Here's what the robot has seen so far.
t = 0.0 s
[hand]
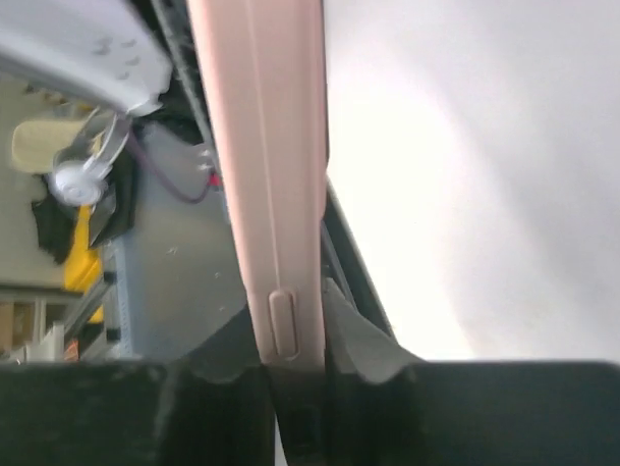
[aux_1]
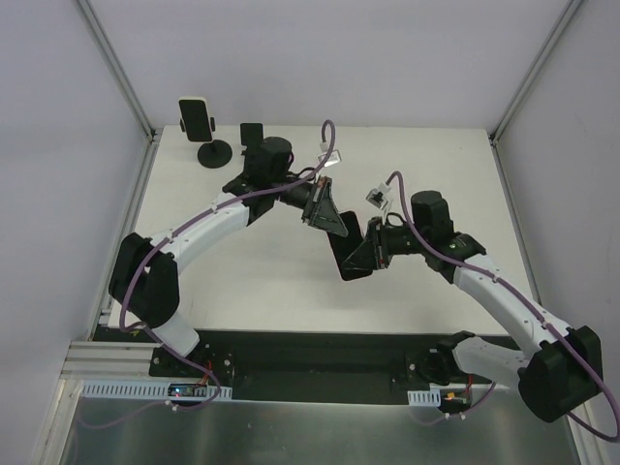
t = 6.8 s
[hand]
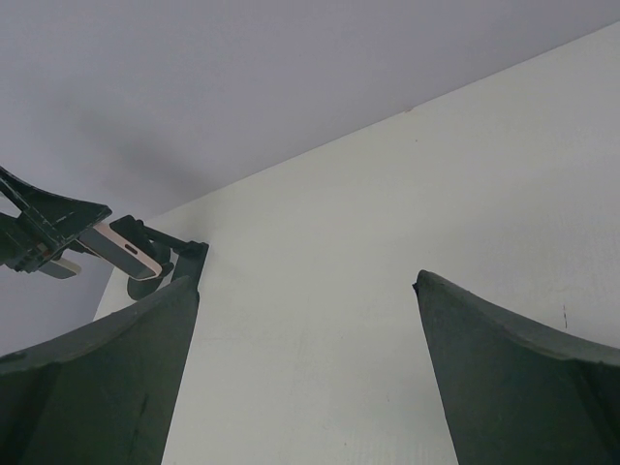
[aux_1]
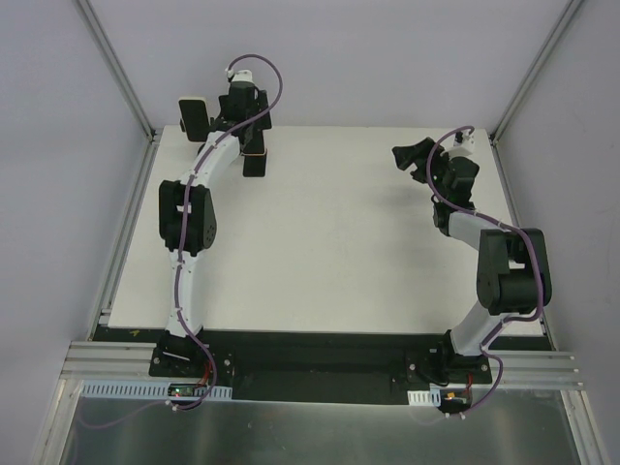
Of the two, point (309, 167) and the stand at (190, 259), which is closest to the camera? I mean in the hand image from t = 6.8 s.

point (309, 167)

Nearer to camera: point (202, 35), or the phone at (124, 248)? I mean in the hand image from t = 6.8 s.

point (202, 35)

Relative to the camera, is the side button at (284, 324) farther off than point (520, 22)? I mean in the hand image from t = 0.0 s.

no

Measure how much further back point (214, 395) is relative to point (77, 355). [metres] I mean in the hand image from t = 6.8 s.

approximately 0.353 m

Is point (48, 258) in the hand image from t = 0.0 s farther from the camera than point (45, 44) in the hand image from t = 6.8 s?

yes

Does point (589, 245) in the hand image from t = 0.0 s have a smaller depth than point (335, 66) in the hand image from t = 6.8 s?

yes

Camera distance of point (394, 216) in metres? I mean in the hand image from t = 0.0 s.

approximately 0.364 m

